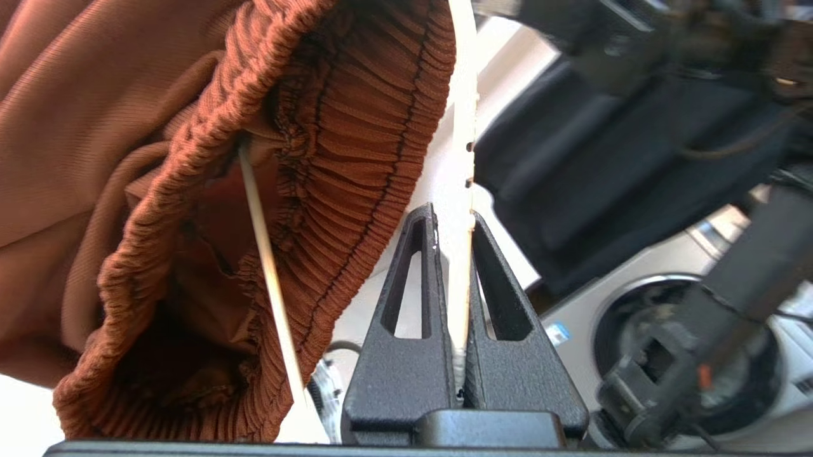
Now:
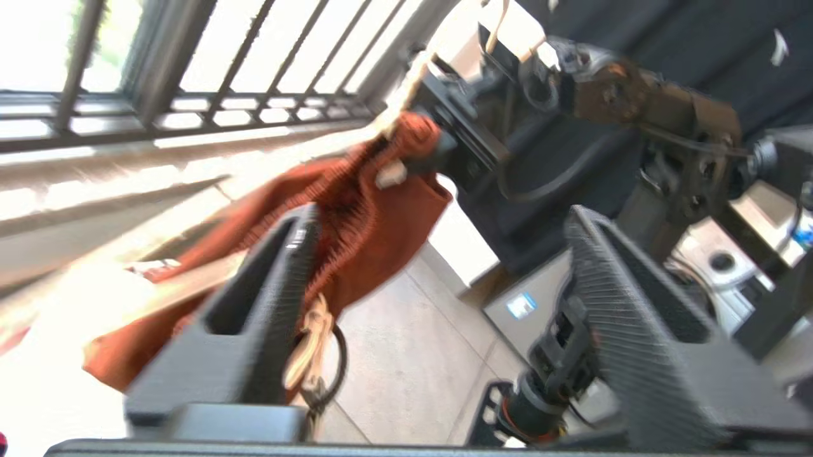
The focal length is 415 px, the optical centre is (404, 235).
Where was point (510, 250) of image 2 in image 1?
[554, 267]
